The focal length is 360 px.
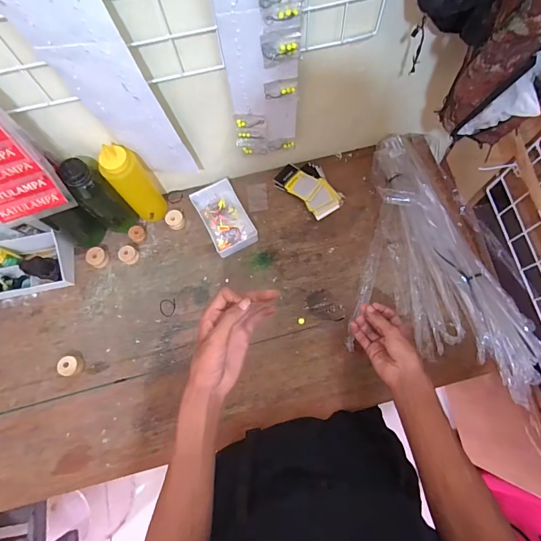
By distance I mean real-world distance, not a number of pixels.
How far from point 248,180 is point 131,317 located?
1.153 ft

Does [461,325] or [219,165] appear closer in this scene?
[461,325]

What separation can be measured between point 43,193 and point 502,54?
621mm

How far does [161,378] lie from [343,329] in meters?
0.337

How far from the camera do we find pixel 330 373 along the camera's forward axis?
0.635 m

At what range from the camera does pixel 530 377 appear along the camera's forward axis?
584 mm

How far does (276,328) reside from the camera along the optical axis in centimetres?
66.5

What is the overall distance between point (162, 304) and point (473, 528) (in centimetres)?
55.5

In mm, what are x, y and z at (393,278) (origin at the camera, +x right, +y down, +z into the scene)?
(232, 14, 677)

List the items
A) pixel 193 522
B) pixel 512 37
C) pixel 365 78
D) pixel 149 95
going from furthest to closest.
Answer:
pixel 365 78 → pixel 149 95 → pixel 193 522 → pixel 512 37

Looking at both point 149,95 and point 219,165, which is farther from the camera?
point 219,165

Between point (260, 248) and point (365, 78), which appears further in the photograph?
point (260, 248)

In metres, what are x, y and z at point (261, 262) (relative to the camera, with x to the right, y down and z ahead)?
(-0.016, -0.015, 0.703)

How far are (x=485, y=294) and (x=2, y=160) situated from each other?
0.762 m

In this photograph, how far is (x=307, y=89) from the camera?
585 mm

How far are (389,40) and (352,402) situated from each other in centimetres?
57.5

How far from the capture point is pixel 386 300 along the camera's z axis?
667mm

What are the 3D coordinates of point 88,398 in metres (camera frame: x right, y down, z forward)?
(-0.312, 0.219, 0.648)

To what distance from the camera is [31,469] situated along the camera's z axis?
625 mm

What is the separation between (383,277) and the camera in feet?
2.235

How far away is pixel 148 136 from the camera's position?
561 millimetres

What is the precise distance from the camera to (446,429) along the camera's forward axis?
0.444 meters

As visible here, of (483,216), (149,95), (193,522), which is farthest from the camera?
(483,216)
